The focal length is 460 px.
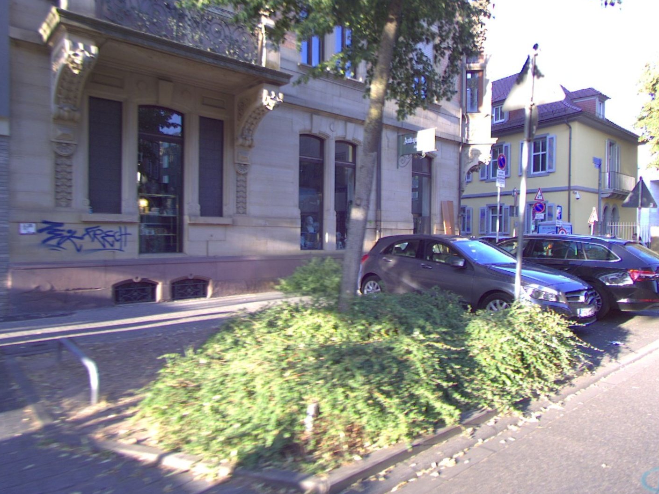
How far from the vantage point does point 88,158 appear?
8392mm

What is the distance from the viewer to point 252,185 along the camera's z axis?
417 inches

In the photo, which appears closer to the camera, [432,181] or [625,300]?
[625,300]

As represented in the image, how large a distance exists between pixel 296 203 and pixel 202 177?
8.23ft

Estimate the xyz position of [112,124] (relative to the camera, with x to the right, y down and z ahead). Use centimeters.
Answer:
(-409, -223, 862)

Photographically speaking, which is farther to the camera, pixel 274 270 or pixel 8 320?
pixel 274 270

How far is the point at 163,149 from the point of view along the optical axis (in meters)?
14.3

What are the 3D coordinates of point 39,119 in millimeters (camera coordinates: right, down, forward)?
(-4940, -2094, 7742)

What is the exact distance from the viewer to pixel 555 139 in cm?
2672

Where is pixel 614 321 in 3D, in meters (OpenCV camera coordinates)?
(4.93, 1.23, 8.18)

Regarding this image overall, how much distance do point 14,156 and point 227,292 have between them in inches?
182

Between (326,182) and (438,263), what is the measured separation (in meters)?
12.4

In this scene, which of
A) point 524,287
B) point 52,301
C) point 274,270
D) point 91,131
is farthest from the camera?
point 274,270

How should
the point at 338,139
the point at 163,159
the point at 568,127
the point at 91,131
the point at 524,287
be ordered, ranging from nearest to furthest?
the point at 524,287 < the point at 91,131 < the point at 338,139 < the point at 163,159 < the point at 568,127

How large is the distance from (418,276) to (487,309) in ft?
4.75

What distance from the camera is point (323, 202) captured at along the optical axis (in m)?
19.7

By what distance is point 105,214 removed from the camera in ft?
27.7

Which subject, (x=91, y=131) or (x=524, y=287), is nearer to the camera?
(x=524, y=287)

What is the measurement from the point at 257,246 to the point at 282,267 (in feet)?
2.61

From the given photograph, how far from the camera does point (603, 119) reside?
88.1 feet

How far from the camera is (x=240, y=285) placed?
34.0ft

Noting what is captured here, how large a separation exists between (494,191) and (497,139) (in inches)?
128

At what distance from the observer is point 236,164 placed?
10.3 metres
